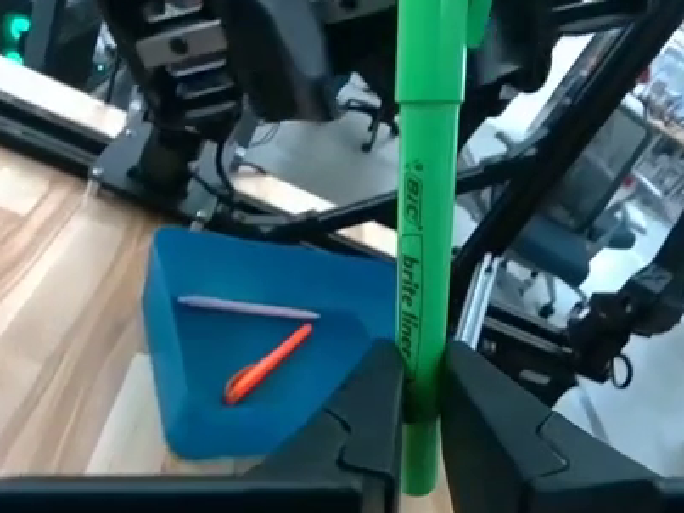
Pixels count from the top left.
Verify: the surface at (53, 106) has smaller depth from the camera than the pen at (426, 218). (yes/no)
no
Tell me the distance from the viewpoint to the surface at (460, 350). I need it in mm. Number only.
98
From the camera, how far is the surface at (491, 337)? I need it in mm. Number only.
712
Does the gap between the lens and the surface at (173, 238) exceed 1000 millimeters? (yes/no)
no
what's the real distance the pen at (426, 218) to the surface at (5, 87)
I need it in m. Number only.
0.683
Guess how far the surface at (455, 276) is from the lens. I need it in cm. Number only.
65.3
